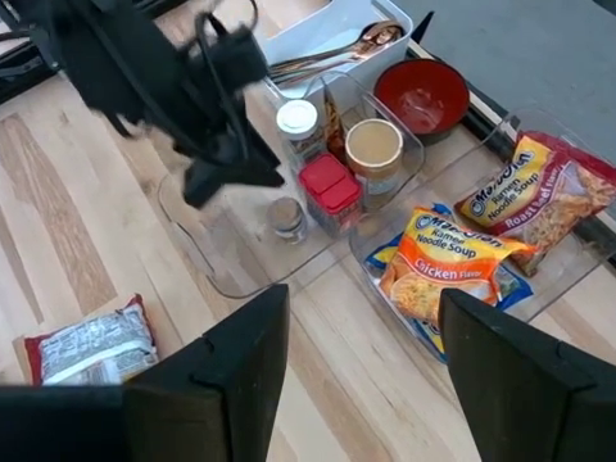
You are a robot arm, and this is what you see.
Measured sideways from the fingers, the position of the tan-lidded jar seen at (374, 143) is 4 centimeters right.
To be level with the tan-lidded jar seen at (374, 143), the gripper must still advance 34 centimeters.
